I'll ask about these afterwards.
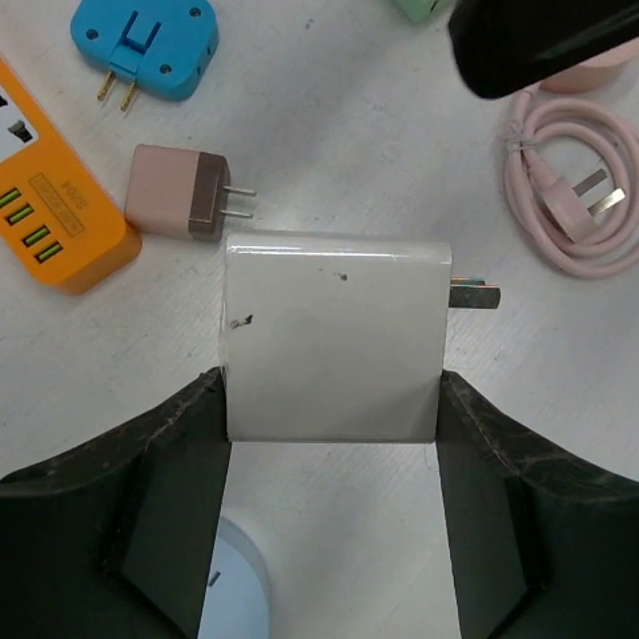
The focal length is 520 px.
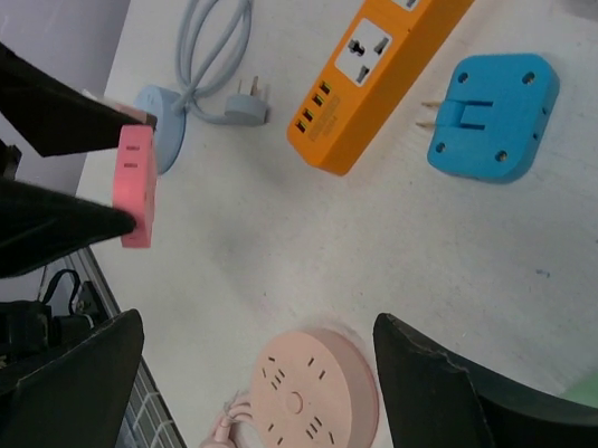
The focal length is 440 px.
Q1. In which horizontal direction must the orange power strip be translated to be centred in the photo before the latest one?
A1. right

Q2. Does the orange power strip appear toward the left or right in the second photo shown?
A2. right

